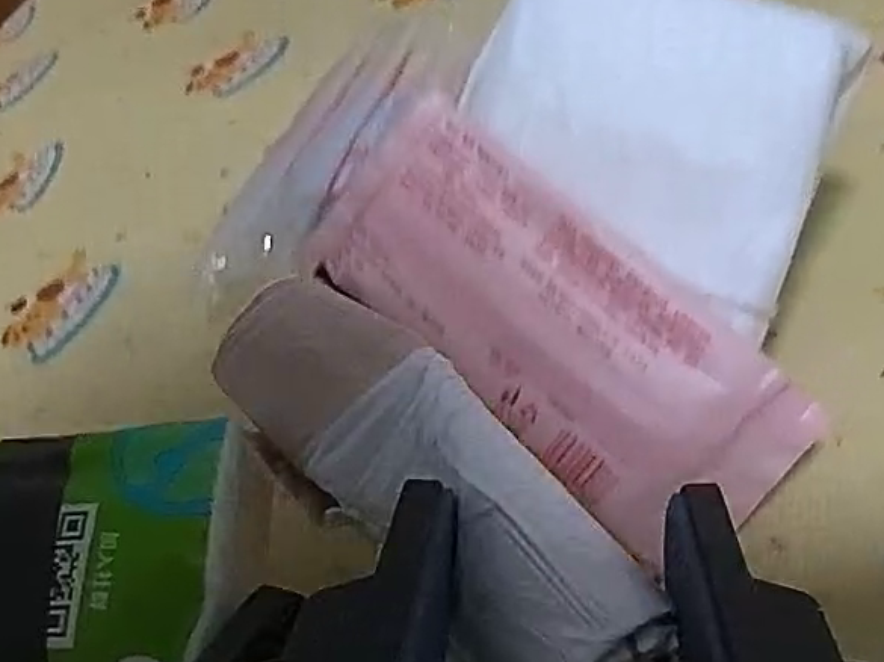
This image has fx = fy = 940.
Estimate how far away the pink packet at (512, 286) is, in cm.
16.8
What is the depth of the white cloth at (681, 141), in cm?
17.5
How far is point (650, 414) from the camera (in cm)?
15.1
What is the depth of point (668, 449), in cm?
15.1
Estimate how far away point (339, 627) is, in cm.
8.8
